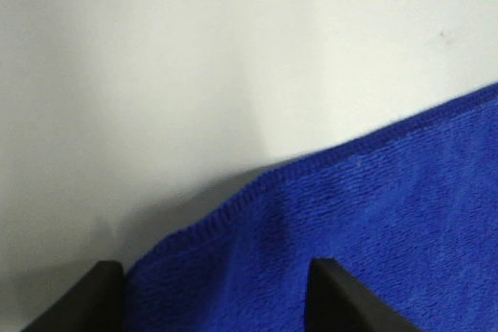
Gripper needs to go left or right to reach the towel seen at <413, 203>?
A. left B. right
B
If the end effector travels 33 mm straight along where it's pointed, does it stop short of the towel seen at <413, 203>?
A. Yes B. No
A
